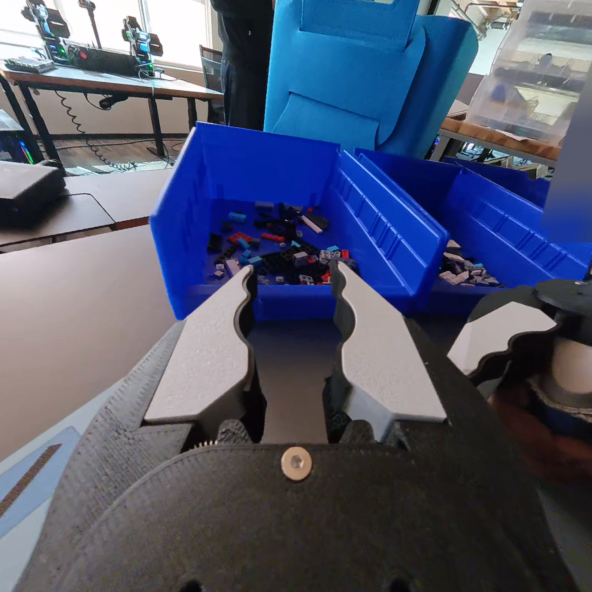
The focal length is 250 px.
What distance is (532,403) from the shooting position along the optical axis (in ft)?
0.50

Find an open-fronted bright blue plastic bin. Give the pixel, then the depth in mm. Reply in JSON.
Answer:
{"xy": [179, 230], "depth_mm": 192}

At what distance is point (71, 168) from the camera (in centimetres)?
223.6

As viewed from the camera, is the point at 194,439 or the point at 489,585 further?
the point at 194,439

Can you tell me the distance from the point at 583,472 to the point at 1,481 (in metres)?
0.32

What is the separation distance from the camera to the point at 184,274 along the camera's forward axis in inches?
7.73

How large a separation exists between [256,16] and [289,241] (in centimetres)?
115.3

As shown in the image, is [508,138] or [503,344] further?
[508,138]

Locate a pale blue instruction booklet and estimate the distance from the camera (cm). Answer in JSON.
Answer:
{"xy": [29, 480], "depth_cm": 13.0}

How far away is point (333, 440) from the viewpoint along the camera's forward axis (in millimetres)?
171

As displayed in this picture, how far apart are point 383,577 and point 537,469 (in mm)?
197

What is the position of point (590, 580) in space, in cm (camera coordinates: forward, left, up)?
(14.2, -16.8, -16.2)

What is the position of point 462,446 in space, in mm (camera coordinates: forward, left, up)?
(57, -38, -34)

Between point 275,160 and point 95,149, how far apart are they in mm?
3402

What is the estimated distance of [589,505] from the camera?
0.560 feet

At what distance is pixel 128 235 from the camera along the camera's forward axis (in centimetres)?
29.7

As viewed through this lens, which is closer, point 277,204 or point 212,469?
point 212,469

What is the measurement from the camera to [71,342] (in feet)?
0.62

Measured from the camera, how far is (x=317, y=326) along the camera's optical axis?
24.5cm
